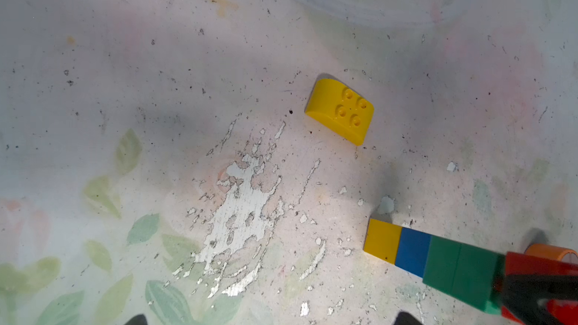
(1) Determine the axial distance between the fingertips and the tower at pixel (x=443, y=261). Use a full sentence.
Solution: Depth-wise, along the approach, the tower at pixel (x=443, y=261) lies in front of the fingers by 5.8 centimetres.
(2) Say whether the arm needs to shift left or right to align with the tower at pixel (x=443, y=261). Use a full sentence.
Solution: Relative to my fingers, the tower at pixel (x=443, y=261) is on my right.
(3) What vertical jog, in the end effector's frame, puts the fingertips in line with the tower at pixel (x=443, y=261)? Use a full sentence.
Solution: In the gripper frame, the vertical correction needed to align with the tower at pixel (x=443, y=261) is 3.0 centimetres down.
